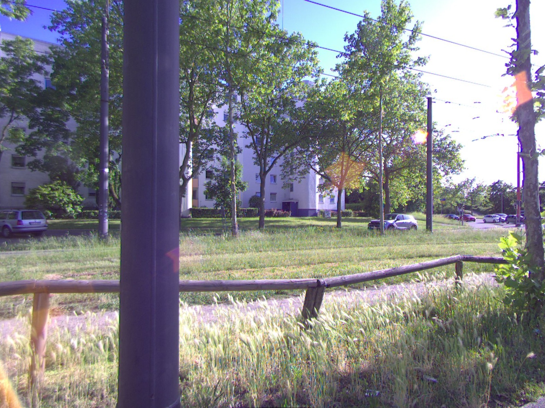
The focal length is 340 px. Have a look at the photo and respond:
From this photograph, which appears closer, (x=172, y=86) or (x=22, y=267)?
(x=172, y=86)

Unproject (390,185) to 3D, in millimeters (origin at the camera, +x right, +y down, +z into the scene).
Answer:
(14629, -2234, 41121)

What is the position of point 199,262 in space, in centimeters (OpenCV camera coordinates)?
(-177, 137, 822)

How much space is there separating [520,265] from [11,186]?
143 ft

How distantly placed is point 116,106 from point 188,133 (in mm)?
20415

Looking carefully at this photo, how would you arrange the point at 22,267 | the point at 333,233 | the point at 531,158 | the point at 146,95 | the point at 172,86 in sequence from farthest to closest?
the point at 333,233 > the point at 22,267 > the point at 531,158 > the point at 172,86 > the point at 146,95

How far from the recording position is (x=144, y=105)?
183 centimetres

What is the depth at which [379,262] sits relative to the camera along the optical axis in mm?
8328

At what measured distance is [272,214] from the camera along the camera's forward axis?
47.0 m

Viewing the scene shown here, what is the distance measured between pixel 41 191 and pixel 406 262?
3521 centimetres

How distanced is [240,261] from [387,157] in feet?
108

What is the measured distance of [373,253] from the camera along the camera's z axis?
32.6ft

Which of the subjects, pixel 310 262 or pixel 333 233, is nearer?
pixel 310 262

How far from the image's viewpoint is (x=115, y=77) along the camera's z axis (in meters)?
1.86

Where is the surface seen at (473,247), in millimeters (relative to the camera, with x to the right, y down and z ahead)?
(7352, 1527, 12028)

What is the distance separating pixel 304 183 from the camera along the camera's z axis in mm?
51528

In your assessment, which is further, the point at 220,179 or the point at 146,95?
the point at 220,179

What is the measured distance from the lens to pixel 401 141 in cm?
2933

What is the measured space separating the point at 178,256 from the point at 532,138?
27.5 ft

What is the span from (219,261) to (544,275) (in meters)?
6.32

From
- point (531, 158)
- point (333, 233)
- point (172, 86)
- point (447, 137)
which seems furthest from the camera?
point (447, 137)

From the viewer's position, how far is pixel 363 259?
353 inches

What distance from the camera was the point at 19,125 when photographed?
3593 centimetres
